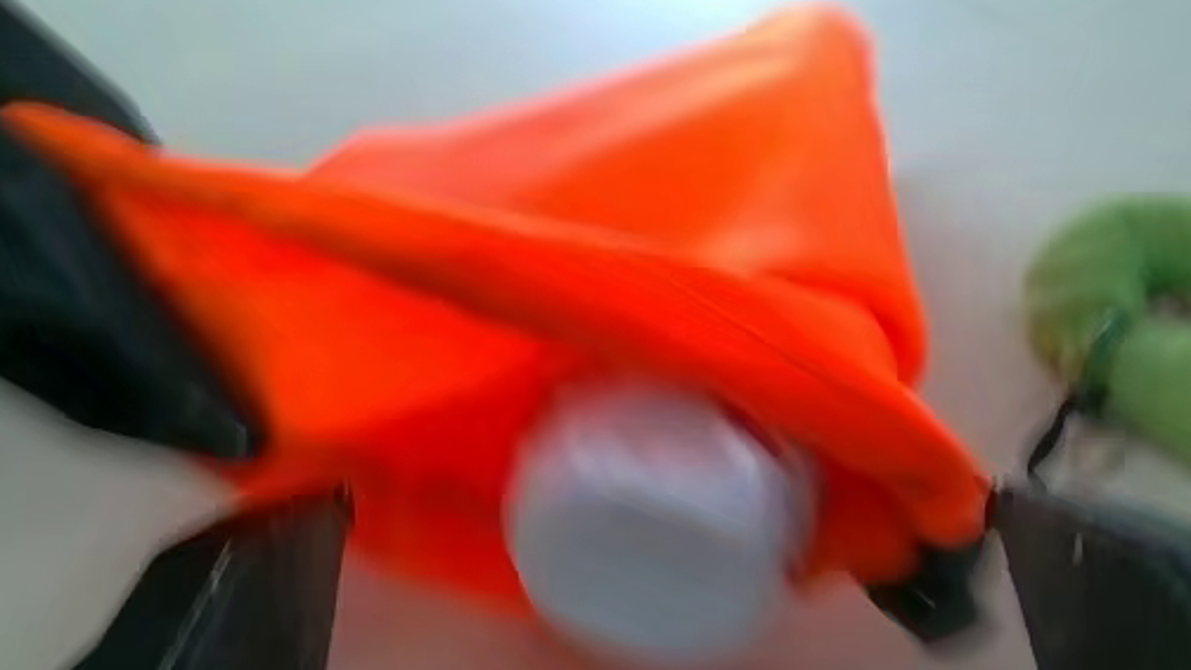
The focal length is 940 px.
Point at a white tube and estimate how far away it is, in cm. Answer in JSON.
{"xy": [657, 522], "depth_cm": 9.3}
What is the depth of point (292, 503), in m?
0.094
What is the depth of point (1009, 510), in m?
0.097
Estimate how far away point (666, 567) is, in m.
0.099
